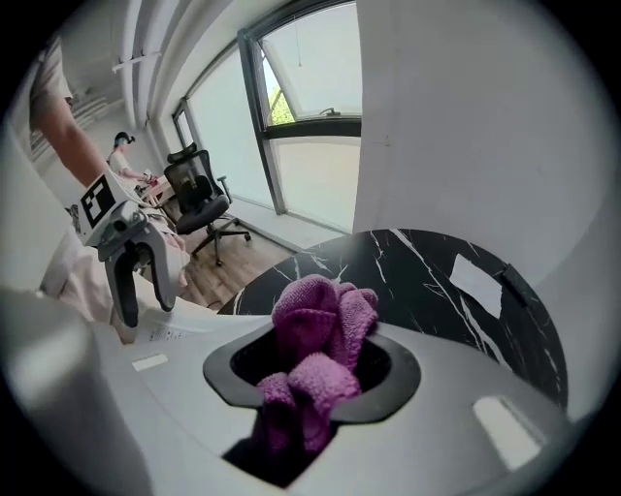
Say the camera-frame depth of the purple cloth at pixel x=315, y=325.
7 cm.
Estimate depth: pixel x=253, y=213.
164 cm.
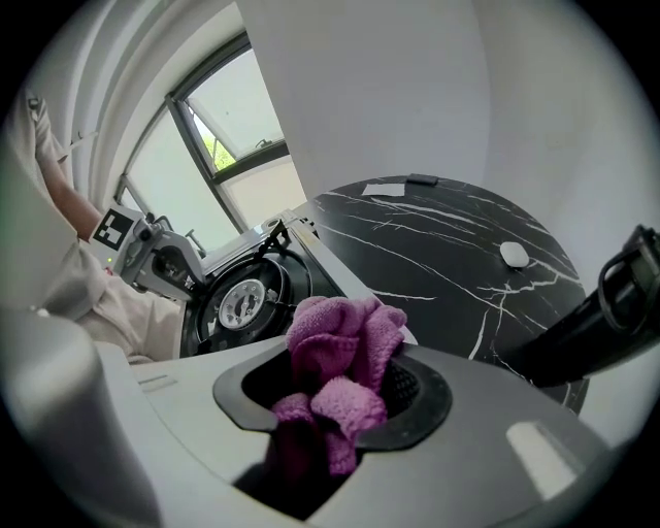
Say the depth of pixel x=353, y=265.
28 cm.
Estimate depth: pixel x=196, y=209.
136 cm.
